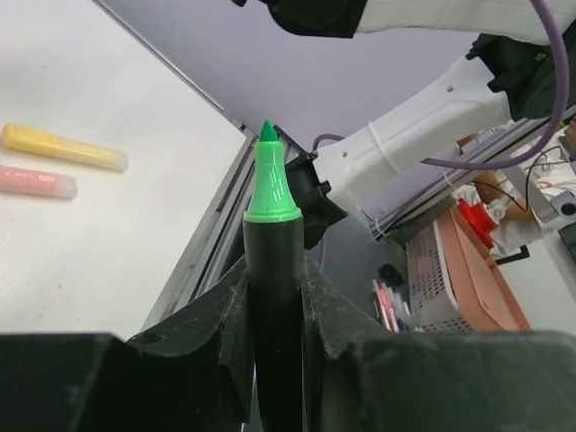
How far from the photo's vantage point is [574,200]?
69.5 cm

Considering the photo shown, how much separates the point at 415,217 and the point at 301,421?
0.724 meters

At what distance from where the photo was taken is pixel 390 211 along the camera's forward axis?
0.807m

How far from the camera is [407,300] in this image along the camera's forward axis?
74.9cm

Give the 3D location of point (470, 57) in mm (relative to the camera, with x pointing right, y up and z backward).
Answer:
(174, 150, -369)

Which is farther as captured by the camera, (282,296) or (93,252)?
(93,252)

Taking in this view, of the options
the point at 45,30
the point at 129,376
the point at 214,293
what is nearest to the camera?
the point at 129,376

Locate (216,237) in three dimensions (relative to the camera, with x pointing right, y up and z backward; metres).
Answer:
(-0.089, -0.026, -0.493)

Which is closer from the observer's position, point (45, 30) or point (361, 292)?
point (45, 30)

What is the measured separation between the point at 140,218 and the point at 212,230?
98mm

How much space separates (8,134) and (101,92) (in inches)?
6.31

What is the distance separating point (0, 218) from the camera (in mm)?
327

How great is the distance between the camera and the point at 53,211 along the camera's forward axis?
14.25 inches

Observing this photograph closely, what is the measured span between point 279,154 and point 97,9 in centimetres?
61.8

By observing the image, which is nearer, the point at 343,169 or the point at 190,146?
the point at 343,169

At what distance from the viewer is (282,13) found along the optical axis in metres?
0.223

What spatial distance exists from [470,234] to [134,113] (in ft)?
2.564

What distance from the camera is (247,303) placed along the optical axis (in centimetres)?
10.9

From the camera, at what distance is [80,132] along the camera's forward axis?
435 mm

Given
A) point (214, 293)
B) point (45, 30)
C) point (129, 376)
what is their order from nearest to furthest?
point (129, 376) < point (214, 293) < point (45, 30)

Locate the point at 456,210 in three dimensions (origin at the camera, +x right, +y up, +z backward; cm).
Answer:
(36.5, 1.1, -84.2)

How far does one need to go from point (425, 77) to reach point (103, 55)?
49.9 centimetres

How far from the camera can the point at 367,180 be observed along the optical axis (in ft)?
1.371
